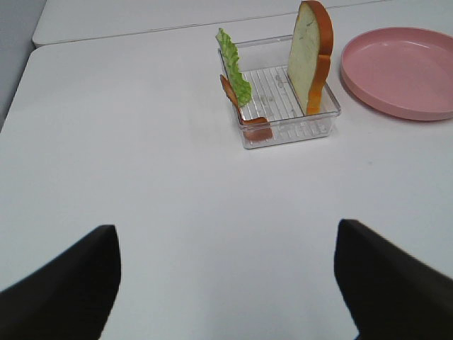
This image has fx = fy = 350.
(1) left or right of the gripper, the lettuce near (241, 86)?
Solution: The answer is right.
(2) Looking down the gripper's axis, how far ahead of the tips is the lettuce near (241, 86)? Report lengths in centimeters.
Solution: Still 41.2 centimeters.
